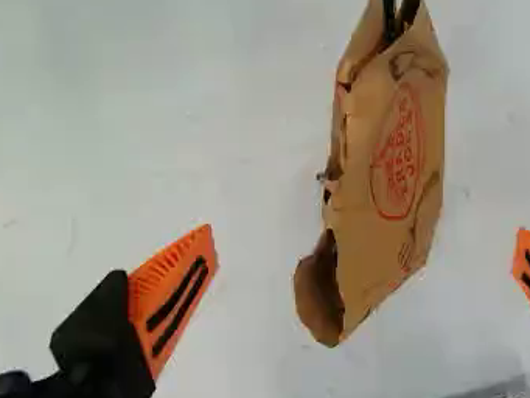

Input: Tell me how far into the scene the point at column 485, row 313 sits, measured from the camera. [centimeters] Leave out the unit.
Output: 63.2
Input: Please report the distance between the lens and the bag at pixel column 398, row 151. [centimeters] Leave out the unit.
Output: 45.5
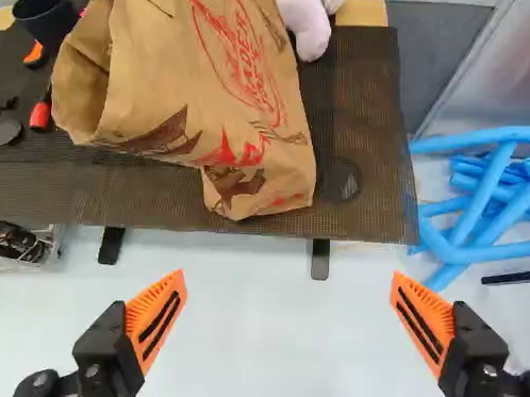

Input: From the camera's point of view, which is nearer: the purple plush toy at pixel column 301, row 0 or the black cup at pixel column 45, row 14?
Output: black cup
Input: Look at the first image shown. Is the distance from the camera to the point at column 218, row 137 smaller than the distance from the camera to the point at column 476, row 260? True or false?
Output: false
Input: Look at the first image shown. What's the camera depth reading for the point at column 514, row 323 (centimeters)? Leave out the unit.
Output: 61.9
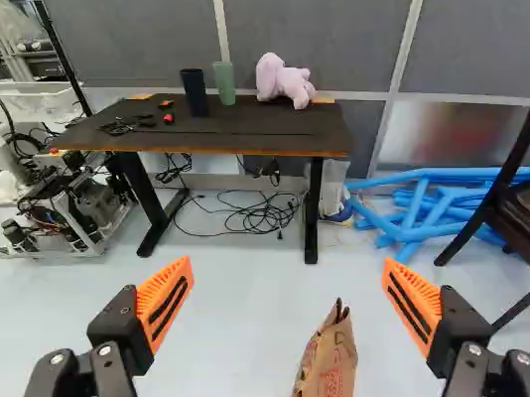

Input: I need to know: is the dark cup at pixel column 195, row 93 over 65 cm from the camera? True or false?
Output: true
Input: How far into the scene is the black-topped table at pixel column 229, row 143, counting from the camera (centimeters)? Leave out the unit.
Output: 88.8
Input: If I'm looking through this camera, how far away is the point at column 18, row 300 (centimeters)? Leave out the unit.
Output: 117.6
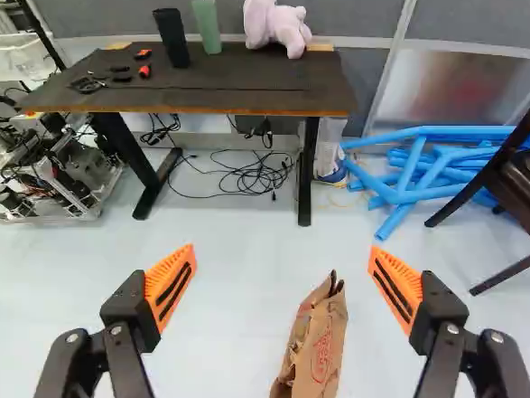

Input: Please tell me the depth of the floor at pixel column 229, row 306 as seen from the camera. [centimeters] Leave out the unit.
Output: 90.8
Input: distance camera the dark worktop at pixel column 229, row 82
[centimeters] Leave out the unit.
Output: 78.9
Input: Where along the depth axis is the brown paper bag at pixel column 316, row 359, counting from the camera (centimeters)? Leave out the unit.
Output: 58.4
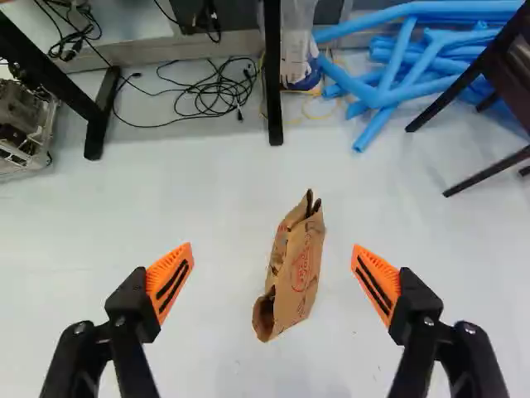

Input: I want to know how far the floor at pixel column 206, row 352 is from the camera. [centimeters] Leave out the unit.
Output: 71.4
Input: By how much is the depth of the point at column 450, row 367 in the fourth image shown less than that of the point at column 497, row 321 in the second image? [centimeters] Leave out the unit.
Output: 76.5
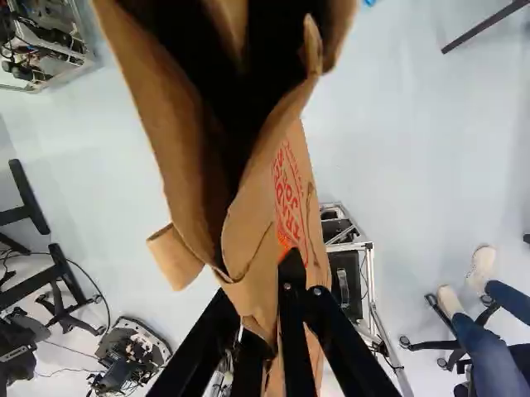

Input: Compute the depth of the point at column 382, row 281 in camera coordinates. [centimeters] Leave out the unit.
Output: 134.3
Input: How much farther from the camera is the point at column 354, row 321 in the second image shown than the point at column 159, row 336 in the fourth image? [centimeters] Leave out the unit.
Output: 78.3
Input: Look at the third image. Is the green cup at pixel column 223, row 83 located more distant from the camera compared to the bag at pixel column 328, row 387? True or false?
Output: true
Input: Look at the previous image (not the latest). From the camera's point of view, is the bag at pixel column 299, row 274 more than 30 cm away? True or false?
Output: true
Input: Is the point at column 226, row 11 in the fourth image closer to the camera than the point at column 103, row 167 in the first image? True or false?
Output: false
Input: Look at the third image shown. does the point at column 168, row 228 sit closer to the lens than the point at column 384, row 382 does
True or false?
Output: false
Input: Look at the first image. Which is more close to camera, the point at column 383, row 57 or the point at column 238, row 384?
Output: point at column 383, row 57
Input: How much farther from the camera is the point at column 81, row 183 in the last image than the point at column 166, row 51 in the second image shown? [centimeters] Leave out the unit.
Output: 119.9
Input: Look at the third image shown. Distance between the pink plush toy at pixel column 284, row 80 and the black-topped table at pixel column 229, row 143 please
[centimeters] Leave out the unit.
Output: 48.1
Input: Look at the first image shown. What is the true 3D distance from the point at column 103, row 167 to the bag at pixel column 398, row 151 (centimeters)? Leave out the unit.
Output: 58.0
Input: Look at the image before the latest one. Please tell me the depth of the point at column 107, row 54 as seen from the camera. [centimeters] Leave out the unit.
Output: 107.5
